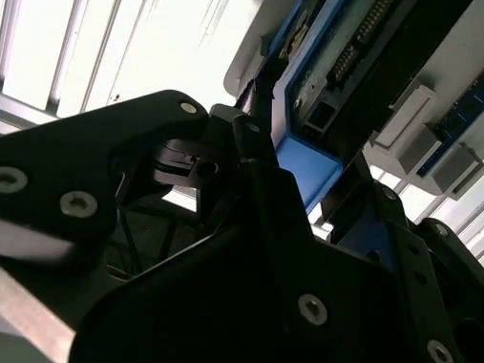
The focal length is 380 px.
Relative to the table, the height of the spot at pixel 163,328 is 22.4 cm.
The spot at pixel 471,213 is 0.0 cm above the table.
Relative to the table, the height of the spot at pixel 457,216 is 0.0 cm.
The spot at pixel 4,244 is 21.7 cm above the table.
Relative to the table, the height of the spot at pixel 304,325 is 22.2 cm.
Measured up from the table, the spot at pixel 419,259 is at 19.5 cm.
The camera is 26.1 cm above the table.
